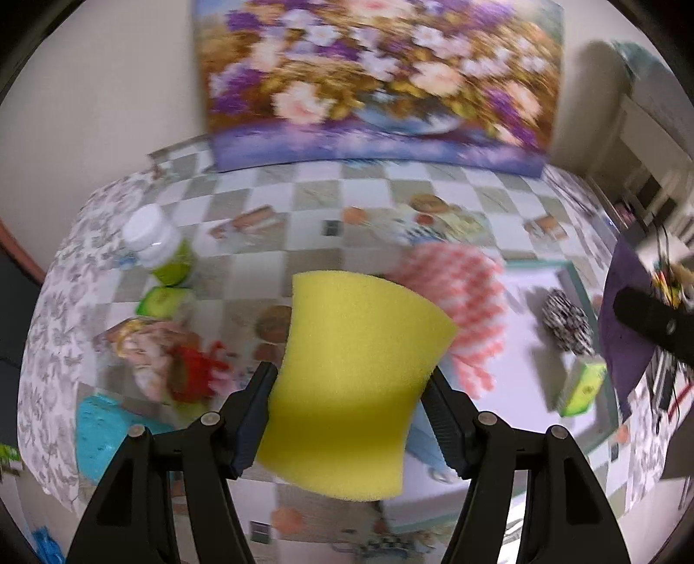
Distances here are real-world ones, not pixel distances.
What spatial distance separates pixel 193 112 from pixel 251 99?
7.24 inches

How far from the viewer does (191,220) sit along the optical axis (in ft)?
1.087

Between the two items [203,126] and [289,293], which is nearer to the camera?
[289,293]

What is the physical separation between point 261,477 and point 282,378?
0.165 m

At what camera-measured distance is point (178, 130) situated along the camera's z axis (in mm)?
385

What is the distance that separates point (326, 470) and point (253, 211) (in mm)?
327

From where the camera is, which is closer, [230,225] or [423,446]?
[423,446]

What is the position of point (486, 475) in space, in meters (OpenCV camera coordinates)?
(0.036, 0.045, 0.049)

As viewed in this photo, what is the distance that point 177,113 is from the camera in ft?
1.144

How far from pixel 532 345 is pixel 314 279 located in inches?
10.19

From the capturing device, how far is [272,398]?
9.7 cm

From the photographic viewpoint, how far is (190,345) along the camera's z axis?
0.813ft

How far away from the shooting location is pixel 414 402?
0.100 meters

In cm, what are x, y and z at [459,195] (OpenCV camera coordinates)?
(16.3, -14.6, 33.7)

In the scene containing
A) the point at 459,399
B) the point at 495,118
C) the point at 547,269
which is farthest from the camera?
the point at 495,118

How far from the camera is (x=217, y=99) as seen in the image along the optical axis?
28.3 centimetres

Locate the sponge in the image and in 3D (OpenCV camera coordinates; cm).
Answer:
(354, 388), at (0.3, 3.4, 9.5)

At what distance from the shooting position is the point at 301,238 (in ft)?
1.003
